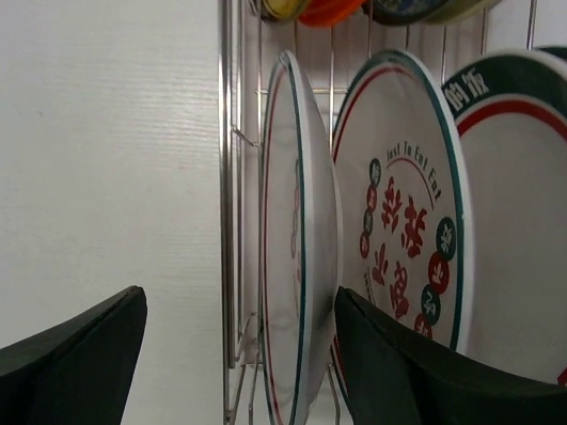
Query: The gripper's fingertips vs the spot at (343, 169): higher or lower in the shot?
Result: Lower
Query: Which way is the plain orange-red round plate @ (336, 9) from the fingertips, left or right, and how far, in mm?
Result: Right 50 millimeters
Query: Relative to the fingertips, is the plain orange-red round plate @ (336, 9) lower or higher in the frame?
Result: Higher
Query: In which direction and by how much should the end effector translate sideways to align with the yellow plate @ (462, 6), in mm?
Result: Right 118 millimeters
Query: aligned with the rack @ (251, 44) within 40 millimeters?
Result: Yes
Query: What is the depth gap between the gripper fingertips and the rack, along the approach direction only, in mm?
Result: 258 millimeters
